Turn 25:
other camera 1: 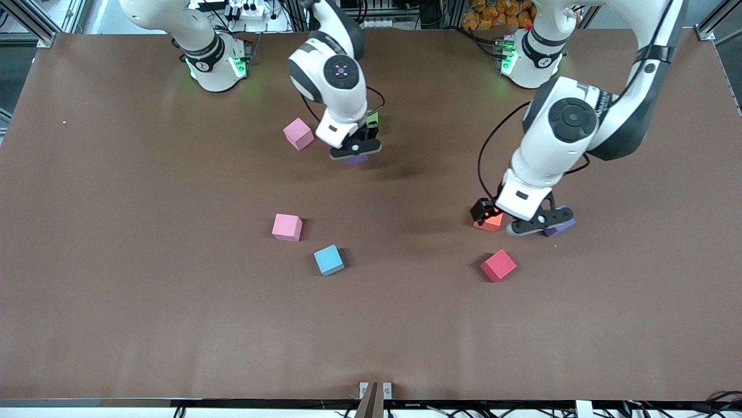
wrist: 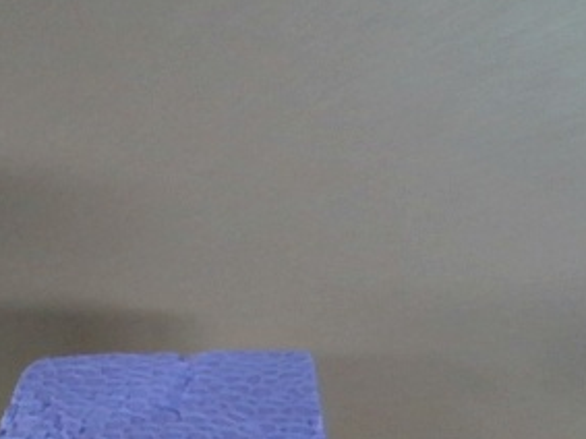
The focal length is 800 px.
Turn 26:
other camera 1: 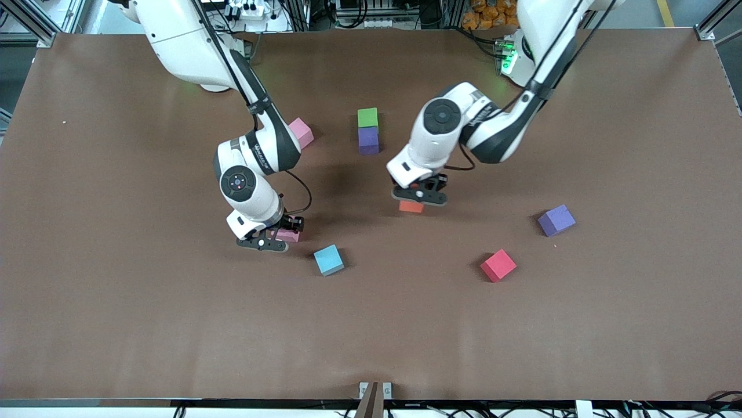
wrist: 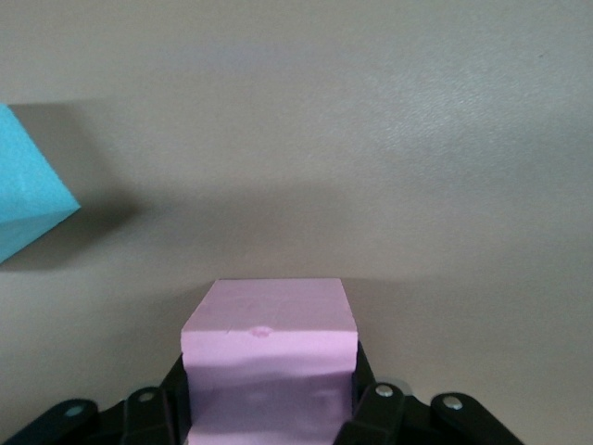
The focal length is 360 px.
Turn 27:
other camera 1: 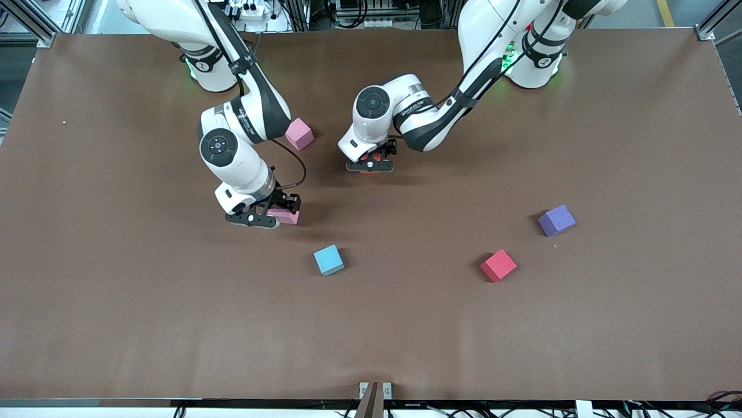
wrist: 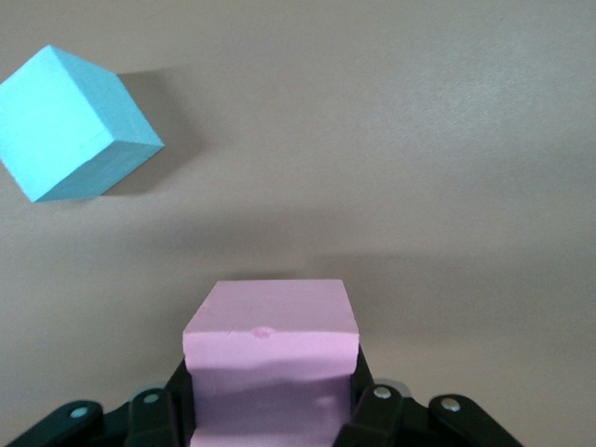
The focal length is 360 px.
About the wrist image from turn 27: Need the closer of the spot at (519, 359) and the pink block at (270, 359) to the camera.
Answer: pink block at (270, 359)
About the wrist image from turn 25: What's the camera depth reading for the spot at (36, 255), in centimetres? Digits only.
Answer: 23.8
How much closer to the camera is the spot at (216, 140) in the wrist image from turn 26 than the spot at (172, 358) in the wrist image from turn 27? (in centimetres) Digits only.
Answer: 10.1
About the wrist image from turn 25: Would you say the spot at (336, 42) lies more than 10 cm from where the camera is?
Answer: yes
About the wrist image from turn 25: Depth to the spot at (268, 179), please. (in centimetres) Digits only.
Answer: 24.0
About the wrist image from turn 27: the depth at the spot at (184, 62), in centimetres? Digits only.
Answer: 23.7
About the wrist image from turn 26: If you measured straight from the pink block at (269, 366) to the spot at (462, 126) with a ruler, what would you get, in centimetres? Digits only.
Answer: 13.6
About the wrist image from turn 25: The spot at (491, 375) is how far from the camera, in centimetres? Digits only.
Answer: 25.5
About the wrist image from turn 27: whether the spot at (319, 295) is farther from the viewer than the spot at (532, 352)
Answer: no
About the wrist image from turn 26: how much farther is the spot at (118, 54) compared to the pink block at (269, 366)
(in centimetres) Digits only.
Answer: 3.7
